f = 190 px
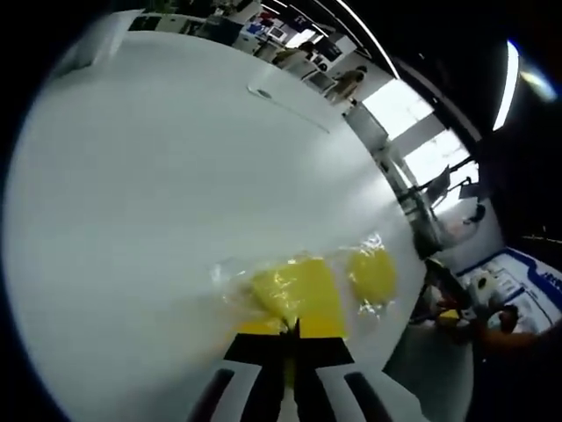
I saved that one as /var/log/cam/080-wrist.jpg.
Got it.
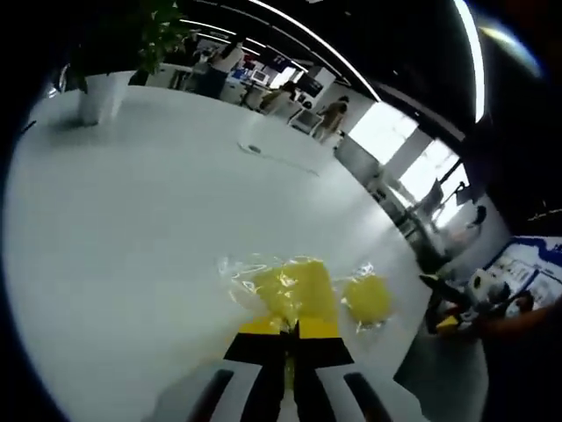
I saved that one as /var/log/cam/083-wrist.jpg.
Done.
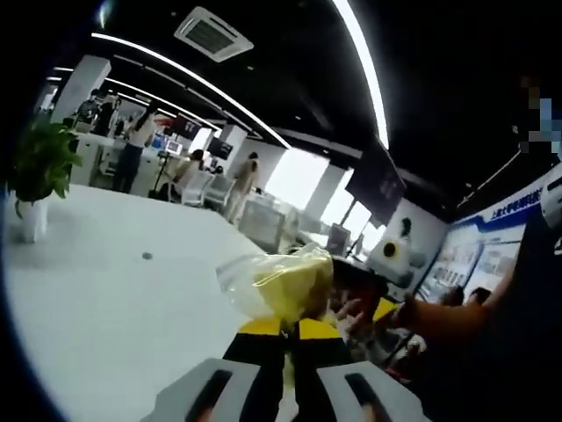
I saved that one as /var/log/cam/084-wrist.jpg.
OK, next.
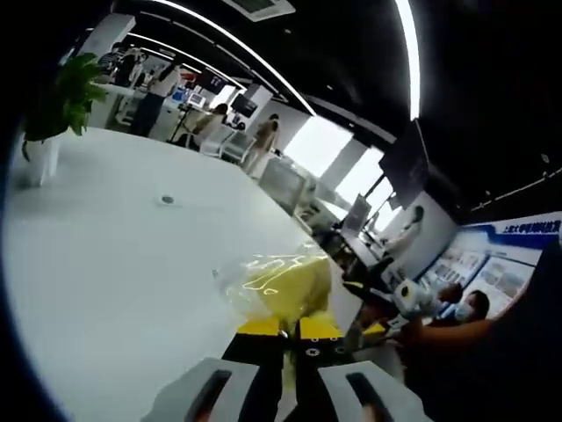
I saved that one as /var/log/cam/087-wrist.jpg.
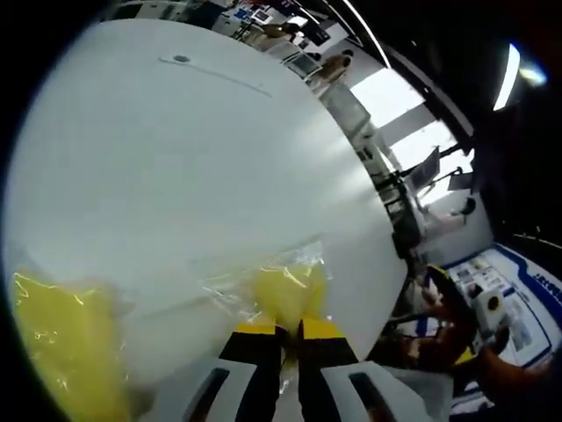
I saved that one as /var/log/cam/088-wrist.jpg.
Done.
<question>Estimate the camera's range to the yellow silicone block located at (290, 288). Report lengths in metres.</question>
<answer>0.115 m</answer>
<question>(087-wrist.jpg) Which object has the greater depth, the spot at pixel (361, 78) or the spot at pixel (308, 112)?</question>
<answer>the spot at pixel (308, 112)</answer>
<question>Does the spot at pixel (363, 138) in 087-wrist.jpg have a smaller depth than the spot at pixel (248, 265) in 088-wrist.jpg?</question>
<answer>no</answer>
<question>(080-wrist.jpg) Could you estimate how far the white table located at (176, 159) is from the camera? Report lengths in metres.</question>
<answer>0.147 m</answer>
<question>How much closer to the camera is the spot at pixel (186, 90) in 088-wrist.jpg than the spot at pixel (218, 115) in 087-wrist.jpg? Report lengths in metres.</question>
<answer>1.823 m</answer>
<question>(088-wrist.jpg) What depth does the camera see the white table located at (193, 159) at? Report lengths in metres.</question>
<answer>0.159 m</answer>
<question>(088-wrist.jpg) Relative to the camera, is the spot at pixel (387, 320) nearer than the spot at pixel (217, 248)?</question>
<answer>no</answer>
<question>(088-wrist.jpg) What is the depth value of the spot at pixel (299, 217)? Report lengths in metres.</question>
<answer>0.243 m</answer>
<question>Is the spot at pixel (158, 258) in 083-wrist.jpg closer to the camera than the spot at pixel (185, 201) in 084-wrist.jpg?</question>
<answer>yes</answer>
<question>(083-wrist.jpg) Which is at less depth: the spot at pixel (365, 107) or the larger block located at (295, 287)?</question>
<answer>the larger block located at (295, 287)</answer>
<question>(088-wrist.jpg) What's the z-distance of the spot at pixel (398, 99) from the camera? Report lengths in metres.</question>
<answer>2.979 m</answer>
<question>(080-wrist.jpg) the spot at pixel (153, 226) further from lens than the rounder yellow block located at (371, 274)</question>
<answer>no</answer>
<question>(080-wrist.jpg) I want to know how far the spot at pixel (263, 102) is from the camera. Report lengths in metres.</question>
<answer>0.325 m</answer>
